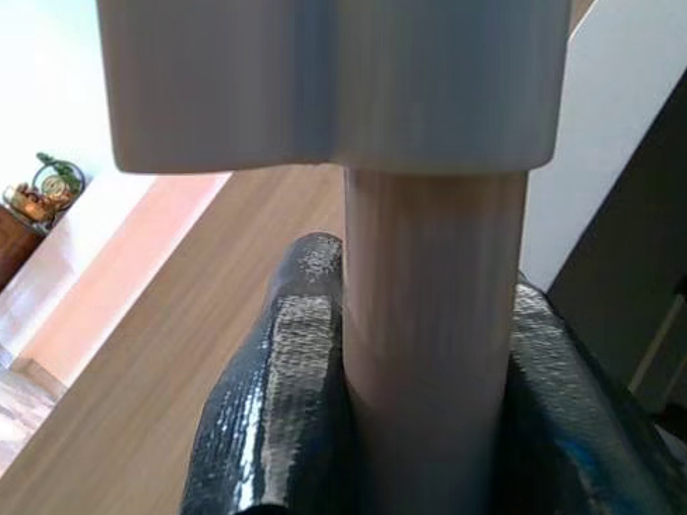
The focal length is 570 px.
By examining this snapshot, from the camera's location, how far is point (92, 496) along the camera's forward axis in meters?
0.888

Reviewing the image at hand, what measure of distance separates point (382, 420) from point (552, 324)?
0.023 metres

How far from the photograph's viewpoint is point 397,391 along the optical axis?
0.195 ft

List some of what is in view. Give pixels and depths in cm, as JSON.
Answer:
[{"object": "pole", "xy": [432, 389], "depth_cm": 5.9}]

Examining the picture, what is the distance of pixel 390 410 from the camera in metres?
0.060

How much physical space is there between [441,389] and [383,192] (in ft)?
0.069

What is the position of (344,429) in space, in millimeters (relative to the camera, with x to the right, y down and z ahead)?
(0, 18, 59)

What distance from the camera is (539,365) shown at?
6.2 cm

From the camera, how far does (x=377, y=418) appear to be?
2.40 inches

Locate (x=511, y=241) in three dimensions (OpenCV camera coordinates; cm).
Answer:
(1.7, -0.2, 5.8)

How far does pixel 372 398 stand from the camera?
0.061 metres

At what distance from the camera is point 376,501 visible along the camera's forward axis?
65mm

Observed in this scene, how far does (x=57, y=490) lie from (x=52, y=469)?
0.112 feet

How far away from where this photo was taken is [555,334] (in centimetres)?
6.6
